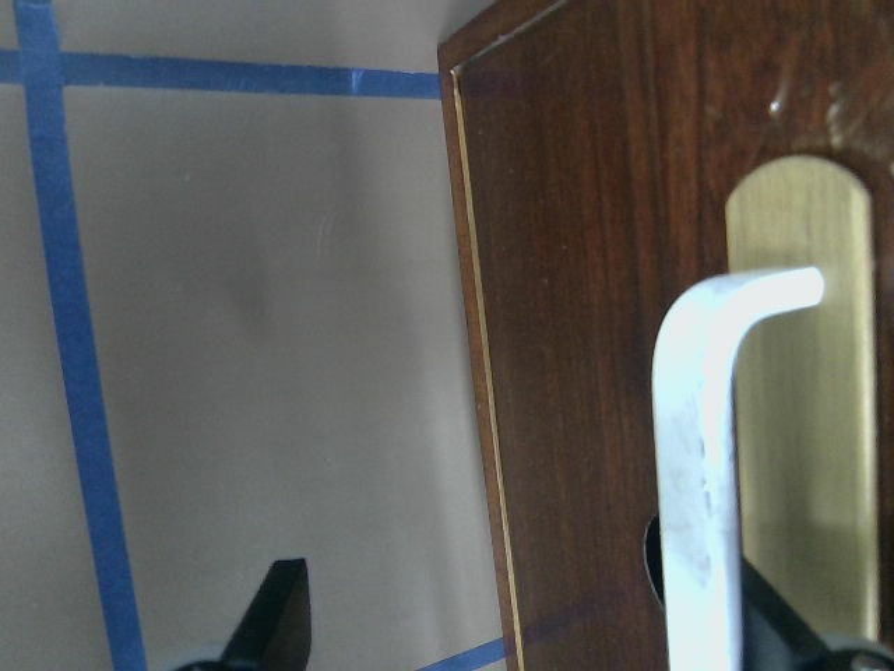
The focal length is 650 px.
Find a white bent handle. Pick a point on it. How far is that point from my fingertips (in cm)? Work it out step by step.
Where the fingertips would meet: at (501, 570), depth ≈ 16.0 cm
White bent handle: at (700, 460), depth ≈ 12.0 cm
Ahead = object depth - fingertip depth = 12.0 - 16.0 = -4.0 cm
Right of the fingertips ≈ 3.4 cm
Down from the fingertips ≈ -3.5 cm
Total distance = √(ahead² + right² + down²) = √((-4.0)² + 3.4² + (-3.5)²) = 6.3 cm
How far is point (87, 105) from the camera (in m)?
0.204
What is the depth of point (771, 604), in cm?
12.0
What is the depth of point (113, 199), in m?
0.210
